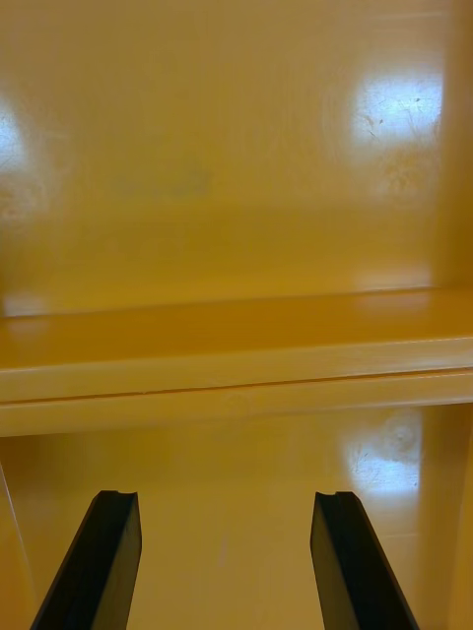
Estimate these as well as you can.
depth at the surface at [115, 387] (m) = 0.16
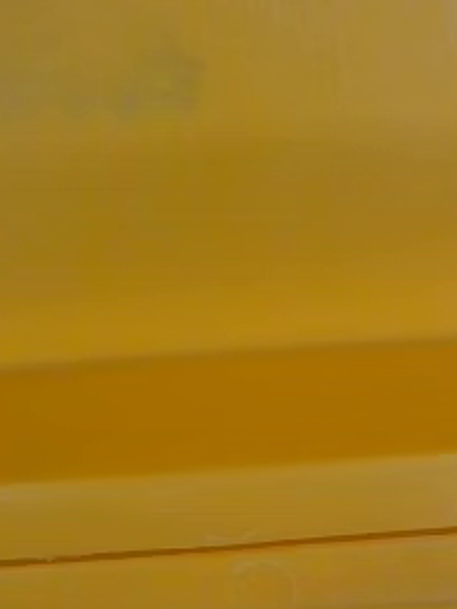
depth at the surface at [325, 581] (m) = 0.16
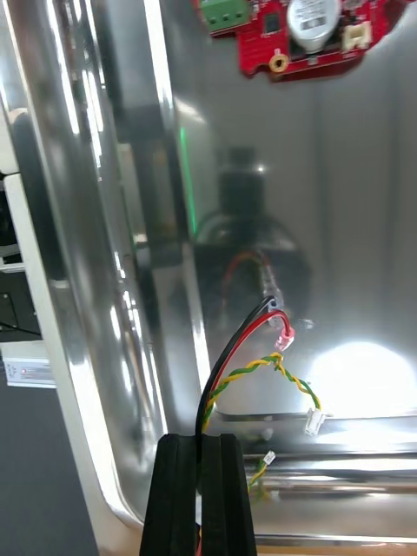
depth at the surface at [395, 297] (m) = 0.15
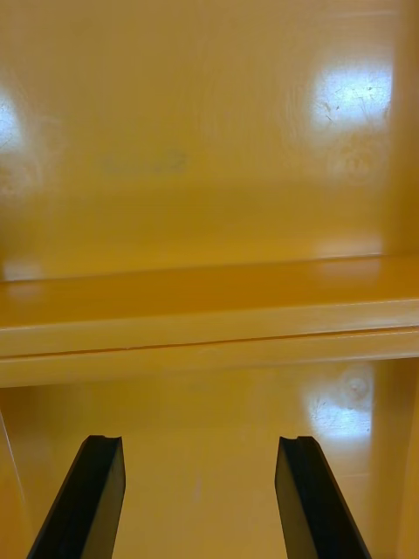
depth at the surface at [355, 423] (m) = 0.26
